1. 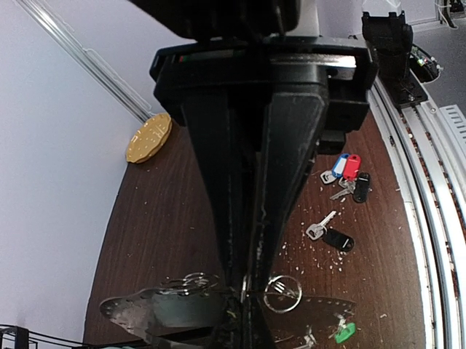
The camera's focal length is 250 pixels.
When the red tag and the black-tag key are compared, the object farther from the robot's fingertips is the red tag.
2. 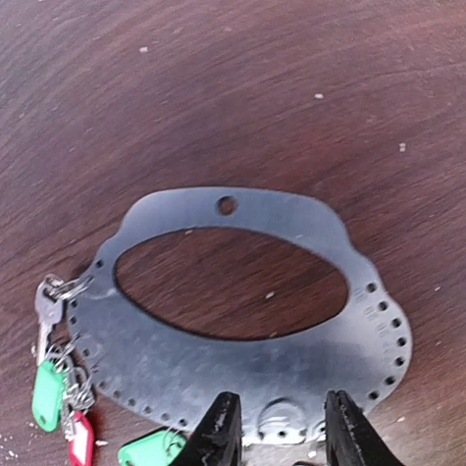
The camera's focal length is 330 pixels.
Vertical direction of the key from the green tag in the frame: up
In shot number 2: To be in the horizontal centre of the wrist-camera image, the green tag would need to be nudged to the right.
